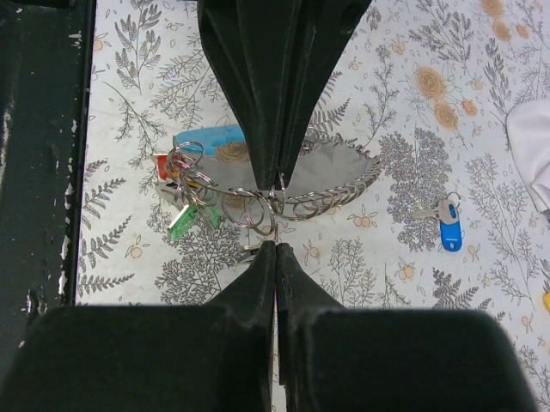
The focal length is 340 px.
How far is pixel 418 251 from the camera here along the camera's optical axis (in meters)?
0.311

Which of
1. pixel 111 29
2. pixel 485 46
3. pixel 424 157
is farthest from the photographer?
pixel 485 46

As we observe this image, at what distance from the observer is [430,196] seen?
1.082 ft

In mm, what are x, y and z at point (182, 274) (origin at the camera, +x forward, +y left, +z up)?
(248, 70, -48)

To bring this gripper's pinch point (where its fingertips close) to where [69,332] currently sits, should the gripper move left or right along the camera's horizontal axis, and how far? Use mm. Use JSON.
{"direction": "left", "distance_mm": 20}

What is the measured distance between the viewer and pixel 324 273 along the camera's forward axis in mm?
280

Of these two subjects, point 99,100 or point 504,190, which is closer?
point 99,100

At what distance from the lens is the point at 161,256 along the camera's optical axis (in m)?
0.247

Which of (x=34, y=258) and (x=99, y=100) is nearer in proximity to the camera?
(x=34, y=258)

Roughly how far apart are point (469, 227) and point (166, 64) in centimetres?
32.4

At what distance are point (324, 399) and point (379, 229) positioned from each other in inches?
11.36

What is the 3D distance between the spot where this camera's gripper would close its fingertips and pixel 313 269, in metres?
0.136

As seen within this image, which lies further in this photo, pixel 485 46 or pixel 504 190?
pixel 485 46

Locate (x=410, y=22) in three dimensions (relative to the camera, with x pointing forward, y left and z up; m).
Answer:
(0.381, -0.151, 0.214)

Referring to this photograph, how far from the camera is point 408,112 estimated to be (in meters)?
0.348

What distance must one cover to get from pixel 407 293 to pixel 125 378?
0.303m

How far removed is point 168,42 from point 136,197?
0.465ft

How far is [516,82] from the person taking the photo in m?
0.408

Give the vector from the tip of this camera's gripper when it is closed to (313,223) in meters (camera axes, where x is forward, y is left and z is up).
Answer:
(0.138, -0.031, 0.007)

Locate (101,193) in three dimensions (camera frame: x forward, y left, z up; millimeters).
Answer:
(245, 129, 12)

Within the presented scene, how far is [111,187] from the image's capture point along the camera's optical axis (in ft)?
0.814

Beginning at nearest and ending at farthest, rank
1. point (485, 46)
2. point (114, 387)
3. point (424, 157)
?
point (114, 387) < point (424, 157) < point (485, 46)

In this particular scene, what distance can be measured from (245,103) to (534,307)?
14.23 inches

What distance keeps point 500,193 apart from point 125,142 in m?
0.372

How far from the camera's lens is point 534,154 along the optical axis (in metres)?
0.376

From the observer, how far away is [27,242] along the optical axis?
8.82 inches

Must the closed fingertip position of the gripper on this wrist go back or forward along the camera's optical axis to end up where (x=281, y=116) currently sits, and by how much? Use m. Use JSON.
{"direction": "back", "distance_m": 0.020}
